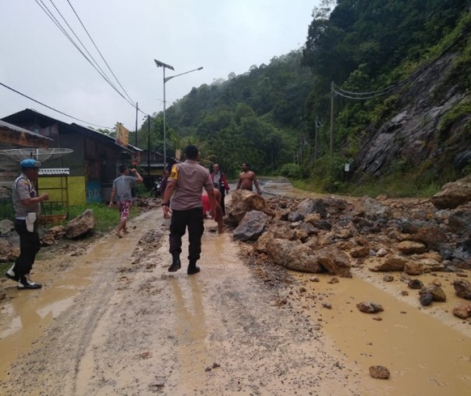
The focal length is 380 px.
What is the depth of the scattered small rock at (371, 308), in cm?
377.3
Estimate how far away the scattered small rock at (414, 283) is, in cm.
433.6
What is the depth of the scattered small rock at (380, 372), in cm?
261.1
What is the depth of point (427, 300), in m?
3.841
